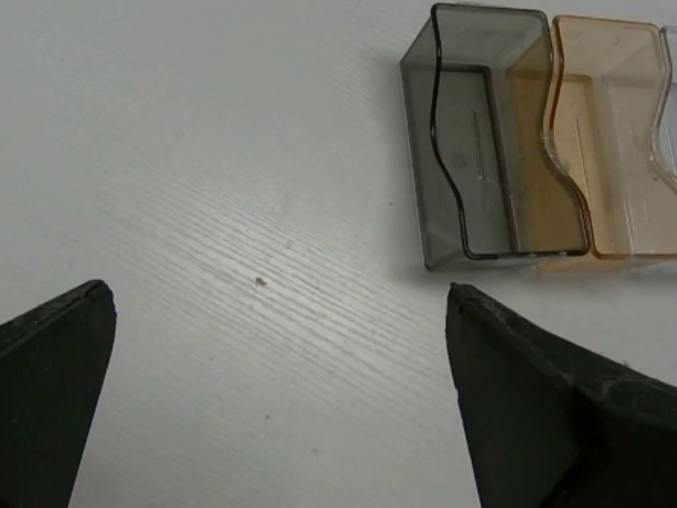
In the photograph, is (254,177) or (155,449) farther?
(254,177)

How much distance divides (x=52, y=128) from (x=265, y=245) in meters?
0.147

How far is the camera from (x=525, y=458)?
0.325 ft

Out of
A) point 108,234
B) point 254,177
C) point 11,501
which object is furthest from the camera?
point 254,177

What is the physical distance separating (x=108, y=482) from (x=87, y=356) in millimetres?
226

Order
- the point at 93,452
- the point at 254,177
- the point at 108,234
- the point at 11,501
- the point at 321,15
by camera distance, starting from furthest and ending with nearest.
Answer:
the point at 321,15, the point at 254,177, the point at 108,234, the point at 93,452, the point at 11,501

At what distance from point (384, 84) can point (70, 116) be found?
20.8 cm

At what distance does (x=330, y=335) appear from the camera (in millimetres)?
369

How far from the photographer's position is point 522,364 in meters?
0.099

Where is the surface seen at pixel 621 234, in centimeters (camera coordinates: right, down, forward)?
(20.3, -1.4, 44.2)

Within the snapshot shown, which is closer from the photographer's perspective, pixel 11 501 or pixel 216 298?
pixel 11 501

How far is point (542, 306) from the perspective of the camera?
1.353 feet

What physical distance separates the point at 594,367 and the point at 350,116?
1.080 feet

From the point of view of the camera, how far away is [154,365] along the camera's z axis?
13.26 inches

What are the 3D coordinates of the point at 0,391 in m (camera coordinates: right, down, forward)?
(-0.054, 0.022, 0.092)

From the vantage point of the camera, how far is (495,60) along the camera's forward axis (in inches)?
16.58

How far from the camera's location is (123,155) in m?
0.355

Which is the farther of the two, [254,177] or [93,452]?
[254,177]

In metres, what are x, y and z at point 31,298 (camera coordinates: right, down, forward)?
(-0.173, 0.025, 0.325)

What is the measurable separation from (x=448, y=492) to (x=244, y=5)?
0.340 meters

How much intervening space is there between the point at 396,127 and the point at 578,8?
0.198 metres

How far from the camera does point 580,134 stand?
452 mm

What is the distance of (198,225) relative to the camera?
14.15 inches
